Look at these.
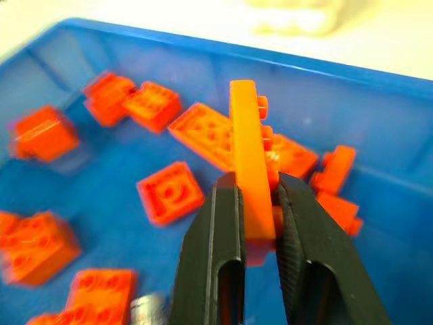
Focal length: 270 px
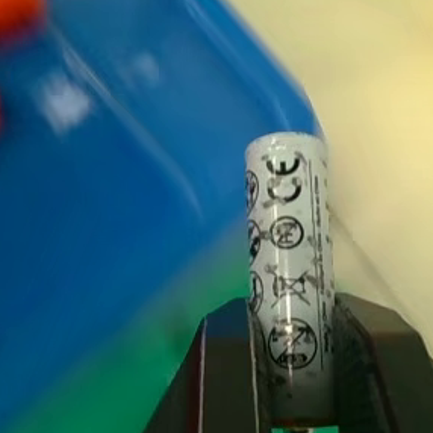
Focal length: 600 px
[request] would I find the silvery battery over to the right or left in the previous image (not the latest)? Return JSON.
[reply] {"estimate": "left"}
